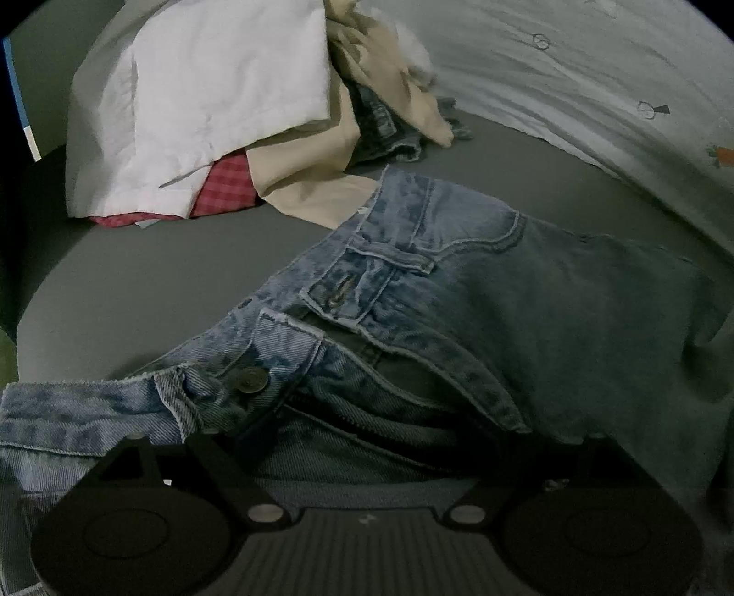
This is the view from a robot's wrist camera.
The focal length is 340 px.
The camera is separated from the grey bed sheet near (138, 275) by 236 millimetres.
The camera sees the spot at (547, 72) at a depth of 323 millimetres.
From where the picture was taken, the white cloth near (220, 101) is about 240 millimetres away.
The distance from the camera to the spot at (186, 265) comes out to 240 millimetres.
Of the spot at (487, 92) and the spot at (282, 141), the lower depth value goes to the spot at (282, 141).
